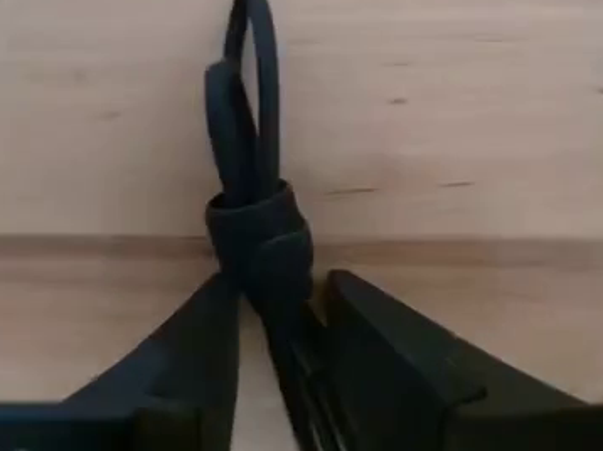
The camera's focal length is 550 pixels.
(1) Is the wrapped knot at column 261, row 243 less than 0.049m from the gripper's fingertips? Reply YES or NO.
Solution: YES.
